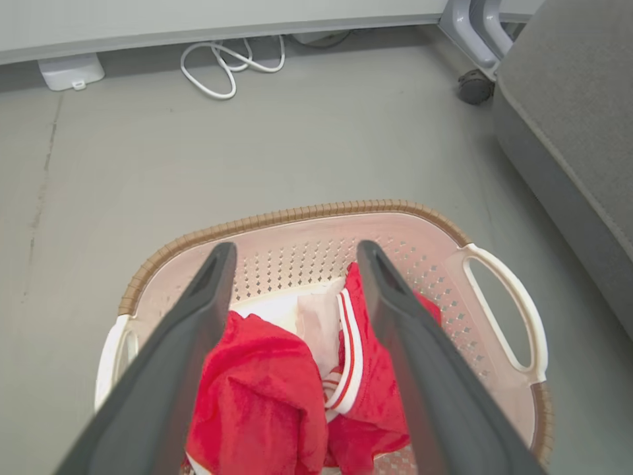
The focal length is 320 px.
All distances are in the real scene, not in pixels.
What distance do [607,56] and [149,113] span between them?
2.014ft

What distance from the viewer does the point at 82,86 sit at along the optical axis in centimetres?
51.5

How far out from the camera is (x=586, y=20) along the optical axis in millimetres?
341

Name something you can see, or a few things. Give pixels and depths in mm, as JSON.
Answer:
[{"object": "plain garment", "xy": [261, 396], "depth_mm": 239}, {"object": "striped garment", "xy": [376, 389], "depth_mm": 256}]

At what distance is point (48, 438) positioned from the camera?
0.305 meters

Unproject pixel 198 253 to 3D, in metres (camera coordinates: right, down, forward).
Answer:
(-0.098, 0.013, 0.266)

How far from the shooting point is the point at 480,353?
0.281 meters

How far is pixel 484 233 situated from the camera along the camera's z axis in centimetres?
48.7

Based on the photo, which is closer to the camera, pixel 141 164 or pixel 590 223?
pixel 590 223

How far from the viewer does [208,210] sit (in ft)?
1.459

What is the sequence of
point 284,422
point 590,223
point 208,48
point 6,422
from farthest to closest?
point 208,48, point 590,223, point 6,422, point 284,422

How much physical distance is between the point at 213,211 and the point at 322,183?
0.167 m

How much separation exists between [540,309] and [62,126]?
0.756 m

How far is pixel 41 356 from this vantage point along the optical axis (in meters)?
0.336

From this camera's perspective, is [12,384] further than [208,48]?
No

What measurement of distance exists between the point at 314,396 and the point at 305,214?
14.3 cm

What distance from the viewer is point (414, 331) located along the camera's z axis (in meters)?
0.066

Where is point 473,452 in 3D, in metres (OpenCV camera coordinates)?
(0.023, 0.032, 0.047)
